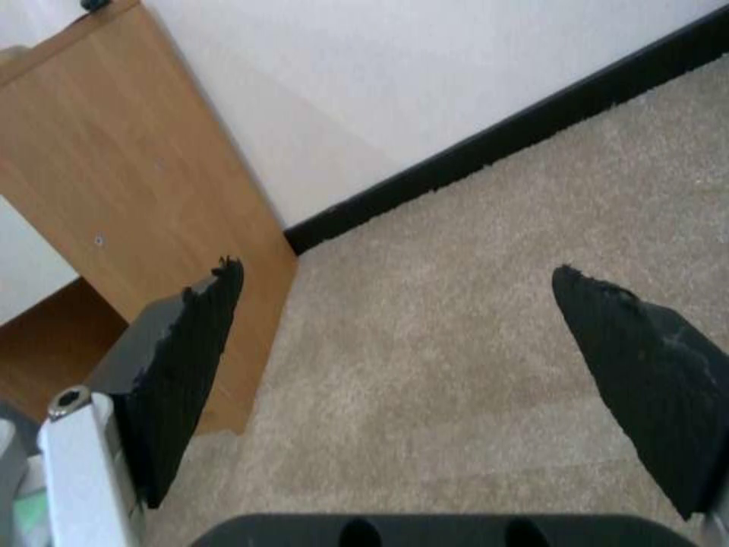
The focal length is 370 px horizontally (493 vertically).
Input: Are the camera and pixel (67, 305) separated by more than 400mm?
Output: yes
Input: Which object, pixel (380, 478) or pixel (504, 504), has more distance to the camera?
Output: pixel (380, 478)
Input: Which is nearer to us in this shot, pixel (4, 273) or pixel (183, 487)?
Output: pixel (4, 273)
